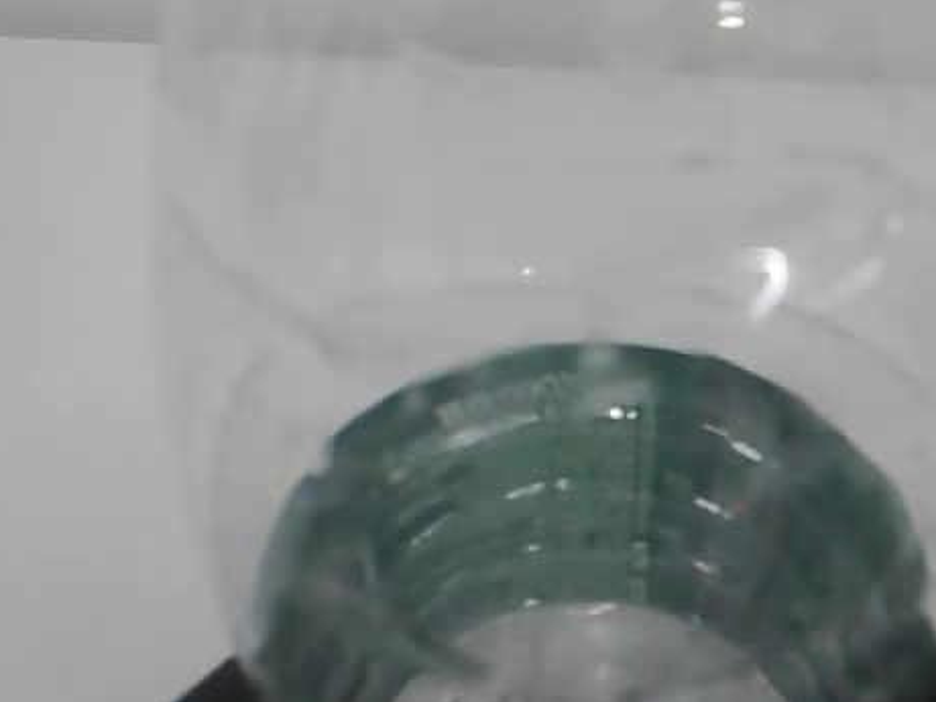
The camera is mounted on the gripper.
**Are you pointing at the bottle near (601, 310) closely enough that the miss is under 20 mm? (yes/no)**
Yes.

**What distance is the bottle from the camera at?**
255 mm.

